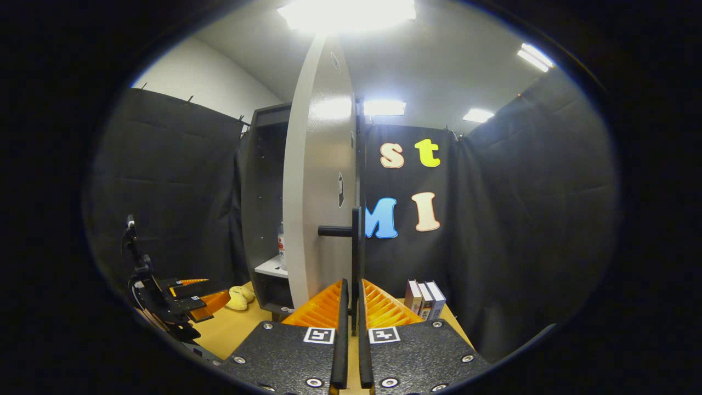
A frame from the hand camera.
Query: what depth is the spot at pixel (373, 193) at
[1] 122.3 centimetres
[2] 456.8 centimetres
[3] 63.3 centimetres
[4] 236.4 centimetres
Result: 1
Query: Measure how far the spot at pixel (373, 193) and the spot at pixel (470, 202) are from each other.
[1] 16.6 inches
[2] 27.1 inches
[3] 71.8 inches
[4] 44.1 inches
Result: 2
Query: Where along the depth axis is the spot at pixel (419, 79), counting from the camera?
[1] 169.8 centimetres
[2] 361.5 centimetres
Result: 1
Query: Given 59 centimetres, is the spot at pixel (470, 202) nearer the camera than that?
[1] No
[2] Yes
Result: 1
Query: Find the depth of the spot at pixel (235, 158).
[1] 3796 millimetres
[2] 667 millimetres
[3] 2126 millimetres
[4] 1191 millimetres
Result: 4
